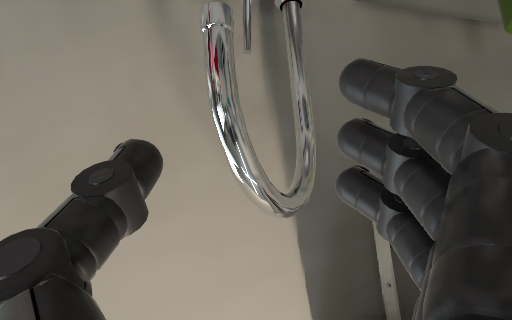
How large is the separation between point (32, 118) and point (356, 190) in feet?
1.307

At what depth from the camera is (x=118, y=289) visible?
38.5 centimetres

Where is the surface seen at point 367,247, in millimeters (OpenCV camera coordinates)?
(159, 125, 493)

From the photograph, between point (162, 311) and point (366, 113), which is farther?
point (366, 113)

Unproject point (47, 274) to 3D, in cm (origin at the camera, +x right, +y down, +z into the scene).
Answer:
(-4.9, 2.7, 8.2)

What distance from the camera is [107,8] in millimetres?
453

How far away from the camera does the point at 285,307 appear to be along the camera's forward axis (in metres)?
0.438

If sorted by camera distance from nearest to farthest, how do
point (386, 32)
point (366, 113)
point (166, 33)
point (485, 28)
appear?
point (166, 33) → point (366, 113) → point (386, 32) → point (485, 28)

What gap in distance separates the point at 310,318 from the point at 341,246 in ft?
0.338

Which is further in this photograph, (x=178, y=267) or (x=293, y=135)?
(x=293, y=135)

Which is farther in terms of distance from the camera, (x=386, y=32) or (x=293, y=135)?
(x=386, y=32)

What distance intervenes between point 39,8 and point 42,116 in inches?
5.51

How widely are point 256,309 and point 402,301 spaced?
0.715ft

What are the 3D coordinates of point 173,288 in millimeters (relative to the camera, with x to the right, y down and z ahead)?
(-96, 149, 402)

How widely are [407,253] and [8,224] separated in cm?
40.4

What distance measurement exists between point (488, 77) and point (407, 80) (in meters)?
0.696

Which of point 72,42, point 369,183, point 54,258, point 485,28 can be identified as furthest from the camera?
point 485,28

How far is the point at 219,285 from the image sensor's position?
0.419 m

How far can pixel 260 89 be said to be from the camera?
496 millimetres

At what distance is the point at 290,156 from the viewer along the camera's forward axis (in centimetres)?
48.7

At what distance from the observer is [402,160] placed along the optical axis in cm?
10.8

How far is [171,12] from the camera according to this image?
480 millimetres

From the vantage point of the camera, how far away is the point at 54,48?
1.381 feet
